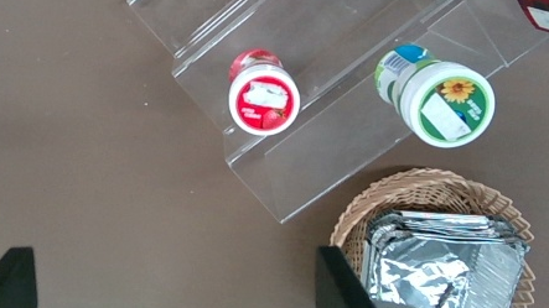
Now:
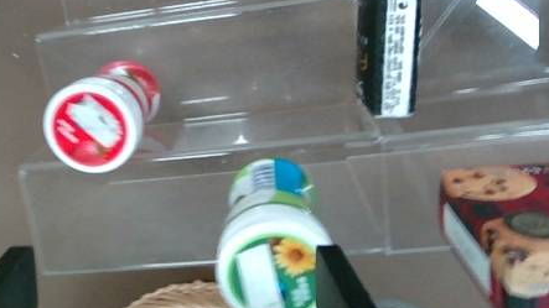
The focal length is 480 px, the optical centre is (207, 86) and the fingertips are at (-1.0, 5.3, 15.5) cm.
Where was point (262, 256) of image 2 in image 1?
[437, 101]
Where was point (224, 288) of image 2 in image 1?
[424, 137]
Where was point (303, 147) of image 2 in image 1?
[397, 37]
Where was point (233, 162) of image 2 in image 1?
[365, 69]
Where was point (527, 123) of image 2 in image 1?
out of view
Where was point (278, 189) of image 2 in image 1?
[413, 62]
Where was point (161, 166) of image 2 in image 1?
[320, 101]
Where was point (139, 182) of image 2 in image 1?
[311, 121]
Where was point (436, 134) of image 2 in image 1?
out of view
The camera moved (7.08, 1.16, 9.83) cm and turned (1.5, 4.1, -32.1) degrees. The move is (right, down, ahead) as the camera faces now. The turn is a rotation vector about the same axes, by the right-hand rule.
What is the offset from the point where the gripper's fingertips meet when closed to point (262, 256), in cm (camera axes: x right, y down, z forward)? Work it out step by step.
In image 1: (437, 101)
Lens distortion: small
Corrected for the turn = (437, 101) rotated by (-1.5, -4.1, 32.1) degrees = (354, 220)
Disparity in x = 354 - 262 = 92 px
Pixels from centre = 354 - 207 = 147 px
Depth = (focal length · move right - pixels from centre · move ahead) / disparity = (480 · 7.08 - 147 · 9.83) / 92 = (3398.4 - 1445.01) / 92 = 1953.39 / 92 = 21.2 cm
Right of the camera = (x - centre x) · depth / focal length = (262 - 207) · 21.2 / 480 = 2.4 cm
Down from the camera = (y - centre y) · depth / focal length = (256 - 86) · 21.2 / 480 = 7.5 cm
Offset = (right, down, depth) - fingertips = (2.4, 7.5, 21.2) - (-1.0, 5.3, 15.5) = (3.4, 2.2, 5.7) cm
Between the fingers? no
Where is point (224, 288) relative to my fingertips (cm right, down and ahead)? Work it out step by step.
In image 1: (424, 137)
Lens distortion: small
Corrected for the turn = (424, 137) rotated by (-1.5, -4.1, 32.1) degrees = (325, 244)
Disparity in x = 325 - 224 = 101 px
Pixels from centre = 325 - 207 = 118 px
Depth = (focal length · move right - pixels from centre · move ahead) / disparity = (480 · 7.08 - 118 · 9.83) / 101 = (3398.4 - 1159.94) / 101 = 2238.46 / 101 = 22.2 cm
Right of the camera ≈ 0.8 cm
Down from the camera ≈ 9.5 cm
Offset = (right, down, depth) - fingertips = (0.8, 9.5, 22.2) - (-1.0, 5.3, 15.5) = (1.8, 4.2, 6.7) cm
Between the fingers? no
